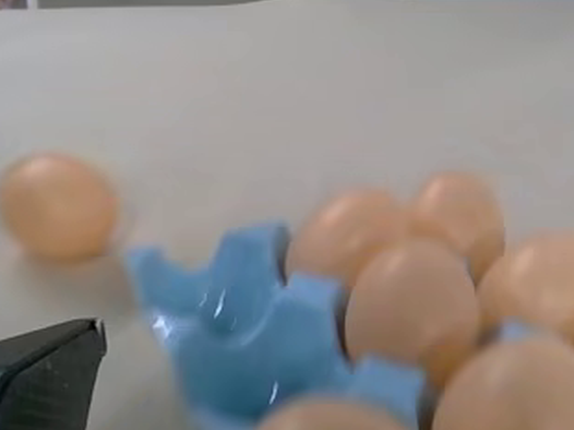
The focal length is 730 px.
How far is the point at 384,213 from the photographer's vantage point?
25.5 cm

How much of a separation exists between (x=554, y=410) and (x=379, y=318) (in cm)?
5.8

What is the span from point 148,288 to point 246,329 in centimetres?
3.5

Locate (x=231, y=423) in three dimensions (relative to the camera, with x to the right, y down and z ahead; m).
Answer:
(-0.015, 0.056, 0.191)

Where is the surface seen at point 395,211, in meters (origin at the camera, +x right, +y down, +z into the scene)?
(0.038, -0.001, 0.257)

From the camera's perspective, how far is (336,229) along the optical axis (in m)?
0.253

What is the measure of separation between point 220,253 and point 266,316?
45mm

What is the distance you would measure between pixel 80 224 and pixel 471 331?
154mm

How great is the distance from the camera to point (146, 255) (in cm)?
24.5

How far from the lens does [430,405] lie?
19.2cm

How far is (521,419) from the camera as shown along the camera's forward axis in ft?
0.568

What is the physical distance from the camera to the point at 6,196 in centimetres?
28.3

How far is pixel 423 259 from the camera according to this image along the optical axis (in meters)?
0.220

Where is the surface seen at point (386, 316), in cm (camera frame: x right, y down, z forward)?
(2.9, 3.0, 21.3)

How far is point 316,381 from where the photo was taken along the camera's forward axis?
0.213 metres

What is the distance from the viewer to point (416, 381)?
19.1 cm
